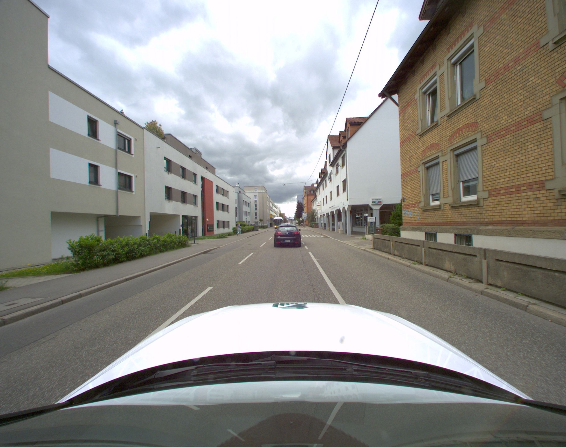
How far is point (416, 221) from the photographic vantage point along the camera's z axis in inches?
399

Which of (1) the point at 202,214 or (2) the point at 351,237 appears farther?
(1) the point at 202,214

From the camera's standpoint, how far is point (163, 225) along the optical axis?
75.8 ft

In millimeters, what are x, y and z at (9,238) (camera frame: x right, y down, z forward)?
(-11829, 659, 9025)

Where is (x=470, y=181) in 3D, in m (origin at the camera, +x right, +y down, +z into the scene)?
(6.79, -1.50, 7.86)

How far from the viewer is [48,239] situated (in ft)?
34.5

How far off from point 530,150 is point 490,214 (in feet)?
6.20

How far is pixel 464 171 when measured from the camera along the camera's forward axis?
752 centimetres

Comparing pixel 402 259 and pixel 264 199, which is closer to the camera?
pixel 402 259

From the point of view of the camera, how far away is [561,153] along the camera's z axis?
4690 mm

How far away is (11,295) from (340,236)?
2011 centimetres

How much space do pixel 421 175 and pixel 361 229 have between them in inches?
650

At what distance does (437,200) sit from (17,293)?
534 inches

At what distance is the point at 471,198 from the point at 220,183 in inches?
1392

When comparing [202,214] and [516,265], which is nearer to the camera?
[516,265]

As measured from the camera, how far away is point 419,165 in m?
9.70

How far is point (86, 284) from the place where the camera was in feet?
18.7

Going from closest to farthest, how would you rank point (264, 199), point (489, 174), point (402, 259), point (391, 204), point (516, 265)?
point (516, 265)
point (489, 174)
point (402, 259)
point (391, 204)
point (264, 199)

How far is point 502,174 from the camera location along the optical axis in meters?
5.97

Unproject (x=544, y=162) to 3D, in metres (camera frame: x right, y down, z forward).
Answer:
(6.07, -1.38, 4.98)

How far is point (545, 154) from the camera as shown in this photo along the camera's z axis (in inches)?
196

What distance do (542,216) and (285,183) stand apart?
28926 millimetres

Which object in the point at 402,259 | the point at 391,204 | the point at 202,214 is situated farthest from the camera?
the point at 202,214
